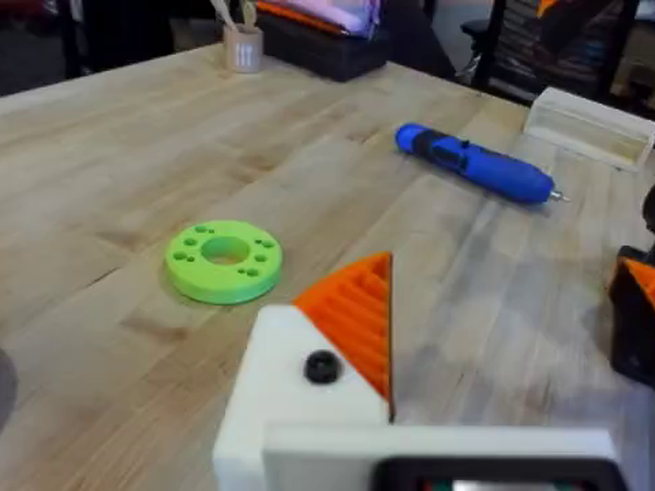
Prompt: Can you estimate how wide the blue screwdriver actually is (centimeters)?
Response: 4.5

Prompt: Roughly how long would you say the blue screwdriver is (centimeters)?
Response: 22.9

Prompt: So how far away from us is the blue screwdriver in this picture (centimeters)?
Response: 60.4

